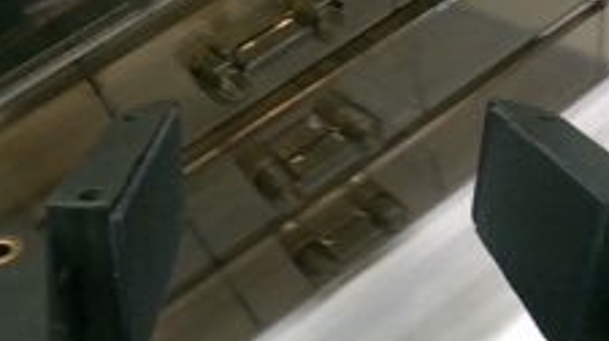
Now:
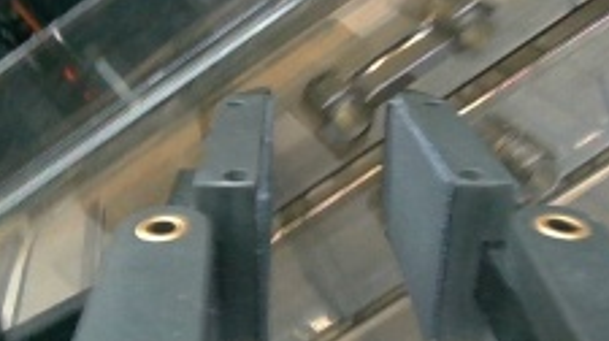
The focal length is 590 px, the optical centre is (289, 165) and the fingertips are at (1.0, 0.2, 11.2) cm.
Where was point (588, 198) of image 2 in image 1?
[401, 160]
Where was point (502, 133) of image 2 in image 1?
[342, 105]
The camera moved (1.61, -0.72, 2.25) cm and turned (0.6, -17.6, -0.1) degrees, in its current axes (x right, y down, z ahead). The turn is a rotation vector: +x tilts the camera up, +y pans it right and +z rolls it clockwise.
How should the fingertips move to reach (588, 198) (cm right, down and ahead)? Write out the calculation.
Same point in image 1: (401, 160)
Lens distortion: small
With the camera's turn undone = (401, 160) rotated by (-0.6, 17.6, 0.1) degrees = (607, 166)
Parallax in y = 166 - 198 = -32 px
Pixels from centre = 166 - 165 = 1 px
Depth = (focal length * move down - pixels from centre * move ahead) / parallax = (590 * (-0.72) - 1 * 2.25) / (-32) = (-424.8 - 2.25) / (-32) = -427.05 / (-32) = 13.3 cm
Right of the camera = (x - centre x) * depth / focal length = (588 - 289) * 13.3 / 590 = 6.7 cm
Down from the camera = (y - centre y) * depth / focal length = (198 - 165) * 13.3 / 590 = 0.7 cm
From the fingertips = (right, down, depth) - fingertips = (6.7, 0.7, 13.3) - (1.0, 0.2, 11.2) = (5.7, 0.5, 2.1) cm
Between the fingers? no
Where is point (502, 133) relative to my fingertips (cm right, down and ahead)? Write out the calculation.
Same point in image 1: (342, 105)
Lens distortion: small
With the camera's turn undone = (342, 105) rotated by (-0.6, 17.6, 0.1) degrees = (536, 107)
Parallax in x = 536 - 502 = 34 px
Pixels from centre = 536 - 289 = 247 px
Depth = (focal length * move right - pixels from centre * move ahead) / parallax = (590 * 1.61 - 247 * 2.25) / 34 = (949.9 - 555.75) / 34 = 394.15 / 34 = 11.6 cm
Right of the camera = (x - centre x) * depth / focal length = (502 - 289) * 11.6 / 590 = 4.2 cm
Down from the camera = (y - centre y) * depth / focal length = (133 - 165) * 11.6 / 590 = -0.6 cm
From the fingertips = (right, down, depth) - fingertips = (4.2, -0.6, 11.6) - (1.0, 0.2, 11.2) = (3.2, -0.8, 0.4) cm
Between the fingers? maybe
